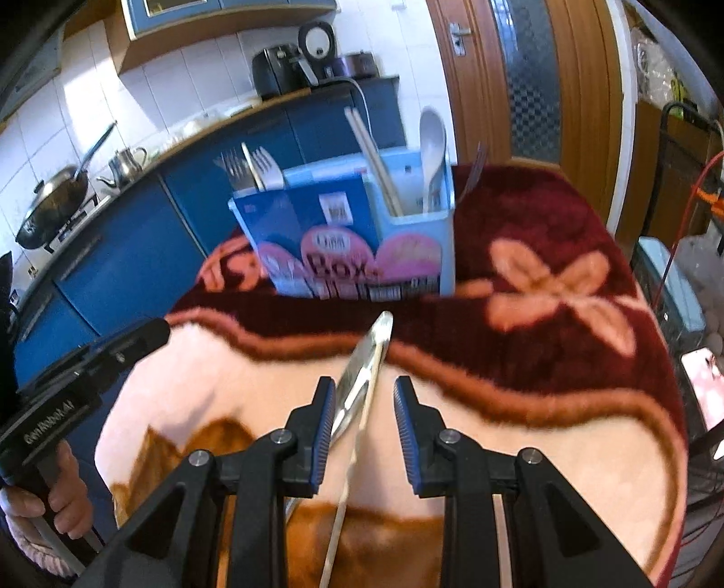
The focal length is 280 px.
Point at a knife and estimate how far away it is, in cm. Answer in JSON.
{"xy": [368, 356], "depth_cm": 20.2}
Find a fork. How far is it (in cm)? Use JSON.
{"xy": [272, 178], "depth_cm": 24.3}
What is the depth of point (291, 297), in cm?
27.2
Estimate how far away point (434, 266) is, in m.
0.212
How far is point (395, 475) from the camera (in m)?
0.143
